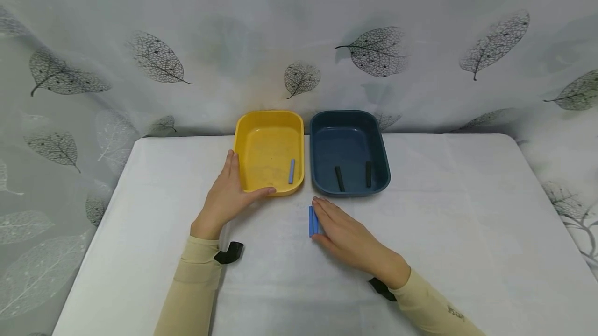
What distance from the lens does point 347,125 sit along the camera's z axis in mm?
589

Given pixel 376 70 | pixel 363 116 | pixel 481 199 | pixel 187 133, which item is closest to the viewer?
pixel 376 70

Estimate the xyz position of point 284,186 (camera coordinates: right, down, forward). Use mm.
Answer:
(-29, 49, 523)

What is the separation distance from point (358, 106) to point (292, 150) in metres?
0.199

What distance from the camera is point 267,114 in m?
0.565

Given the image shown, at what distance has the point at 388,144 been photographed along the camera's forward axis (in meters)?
0.579

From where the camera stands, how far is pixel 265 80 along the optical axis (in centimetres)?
46.4

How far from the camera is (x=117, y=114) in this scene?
0.533 meters

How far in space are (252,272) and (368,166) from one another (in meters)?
0.367

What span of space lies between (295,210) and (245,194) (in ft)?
0.431

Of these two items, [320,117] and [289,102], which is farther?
[320,117]

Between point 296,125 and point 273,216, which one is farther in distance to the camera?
point 296,125

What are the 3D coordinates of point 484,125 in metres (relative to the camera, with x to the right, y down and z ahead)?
(0.516, -0.128, 0.607)

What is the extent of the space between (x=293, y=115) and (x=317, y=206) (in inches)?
10.63

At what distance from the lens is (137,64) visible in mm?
391

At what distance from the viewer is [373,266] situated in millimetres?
334

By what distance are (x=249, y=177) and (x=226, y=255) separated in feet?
0.679

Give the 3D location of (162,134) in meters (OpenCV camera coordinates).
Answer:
(-0.396, -0.110, 0.651)

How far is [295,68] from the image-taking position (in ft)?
1.391

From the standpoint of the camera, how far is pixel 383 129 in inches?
23.53

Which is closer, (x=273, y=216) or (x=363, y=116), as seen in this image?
(x=273, y=216)

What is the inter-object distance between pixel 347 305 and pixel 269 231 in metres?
0.213

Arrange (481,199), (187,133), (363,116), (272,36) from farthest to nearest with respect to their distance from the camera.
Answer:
(187,133)
(363,116)
(481,199)
(272,36)
